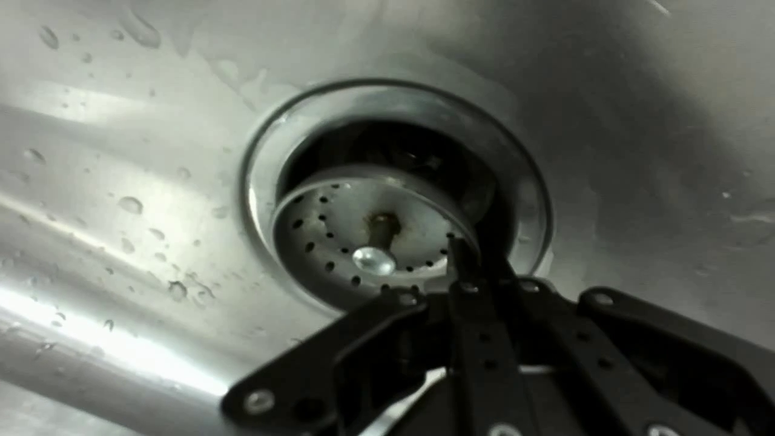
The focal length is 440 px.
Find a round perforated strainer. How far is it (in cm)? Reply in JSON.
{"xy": [364, 221], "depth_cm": 16.8}
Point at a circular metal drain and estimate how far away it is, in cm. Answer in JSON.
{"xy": [380, 102], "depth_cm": 13.7}
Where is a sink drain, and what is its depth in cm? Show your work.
Location: (389, 171)
Edges: (249, 216), (530, 160)
Apparent size = √((530 − 249)² + (216 − 160)²) = 287 px
True size ≈ 10.6 cm
Depth = focal length × true size / apparent size = 440 × 10.6 / 287 = 16.3 cm
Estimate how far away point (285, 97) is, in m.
0.140
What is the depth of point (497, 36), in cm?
11.7
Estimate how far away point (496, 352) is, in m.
0.092
